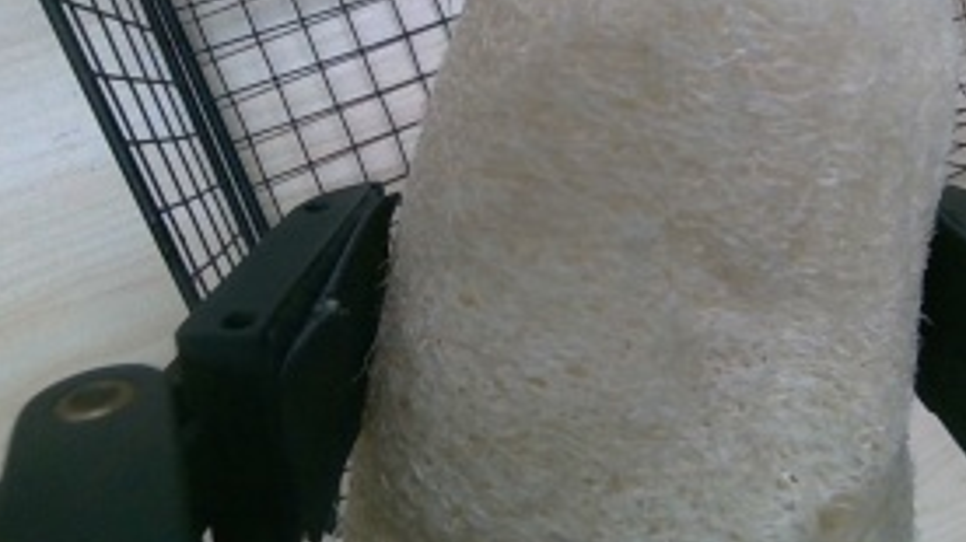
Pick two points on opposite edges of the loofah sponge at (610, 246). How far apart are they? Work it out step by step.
Actual span ≈ 5.5 cm
Endpoints: (399, 227), (918, 276)
Span in the image = sqrt((918 - 399)^2 + (276 - 227)^2) = 521 px
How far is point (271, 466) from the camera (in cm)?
6.7
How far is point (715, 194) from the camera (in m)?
0.07
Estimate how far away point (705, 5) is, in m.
0.07
